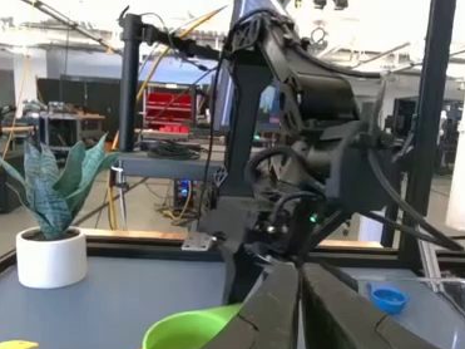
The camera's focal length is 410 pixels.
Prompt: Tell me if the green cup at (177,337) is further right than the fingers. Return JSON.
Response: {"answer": false}

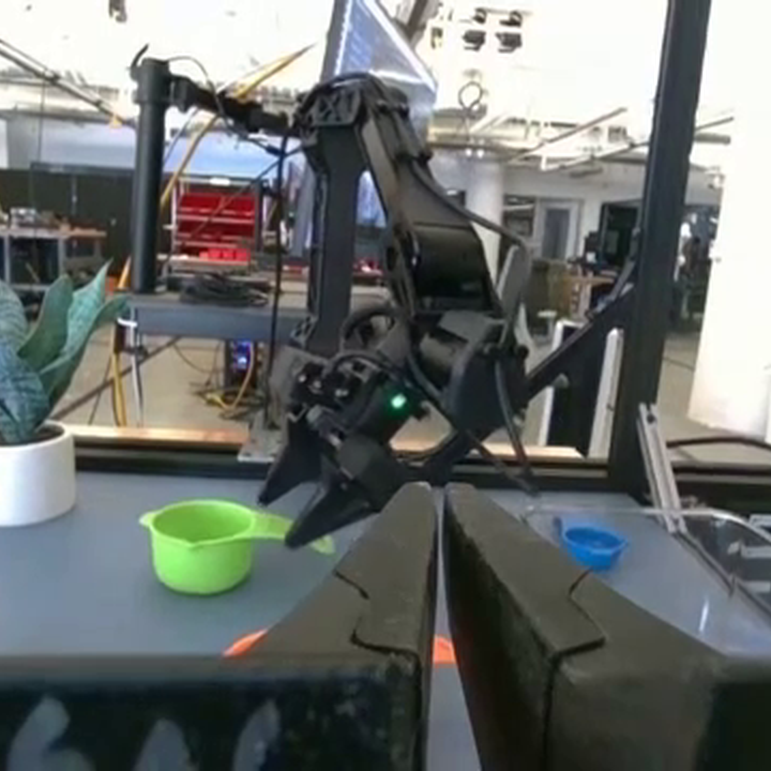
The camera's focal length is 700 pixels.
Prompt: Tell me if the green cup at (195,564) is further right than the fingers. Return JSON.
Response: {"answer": false}

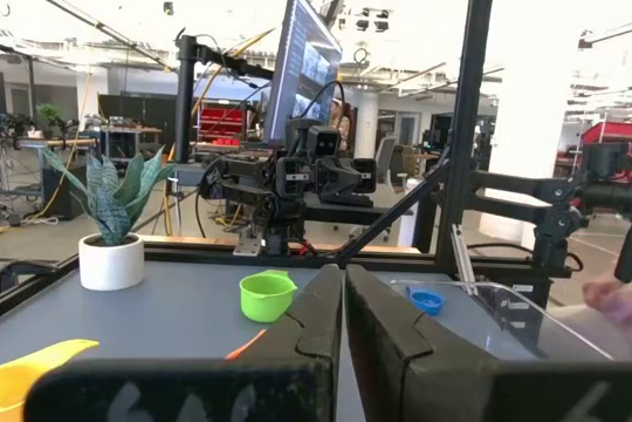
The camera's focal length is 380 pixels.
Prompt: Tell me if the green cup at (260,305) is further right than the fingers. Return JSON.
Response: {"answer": false}

